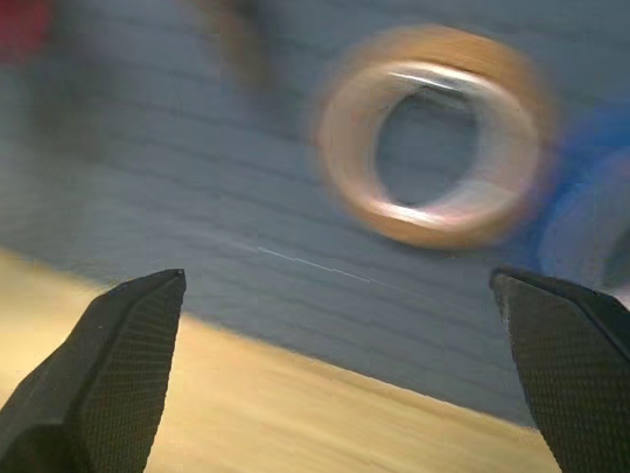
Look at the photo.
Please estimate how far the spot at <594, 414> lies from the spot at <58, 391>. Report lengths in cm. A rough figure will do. around 8cm
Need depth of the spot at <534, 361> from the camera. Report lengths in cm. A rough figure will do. around 9cm
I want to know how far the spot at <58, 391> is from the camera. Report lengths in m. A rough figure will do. around 0.06m
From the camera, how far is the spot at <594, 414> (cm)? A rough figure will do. around 7cm
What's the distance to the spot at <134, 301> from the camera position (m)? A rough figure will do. around 0.08m
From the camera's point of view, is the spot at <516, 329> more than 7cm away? yes
